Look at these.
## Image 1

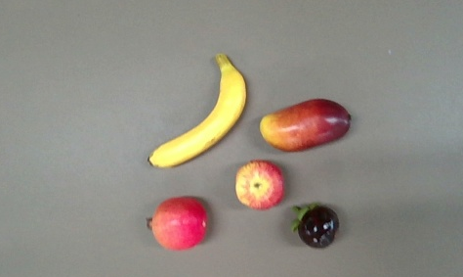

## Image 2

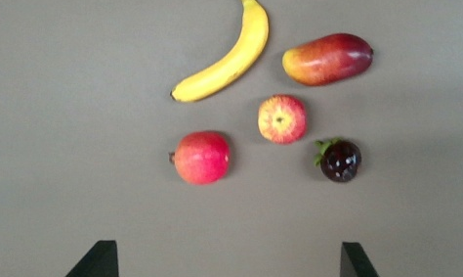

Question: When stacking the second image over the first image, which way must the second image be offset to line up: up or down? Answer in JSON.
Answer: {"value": "down"}

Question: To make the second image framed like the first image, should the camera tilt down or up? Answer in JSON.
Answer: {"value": "up"}

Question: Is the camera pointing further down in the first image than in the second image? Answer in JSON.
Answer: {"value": "no"}

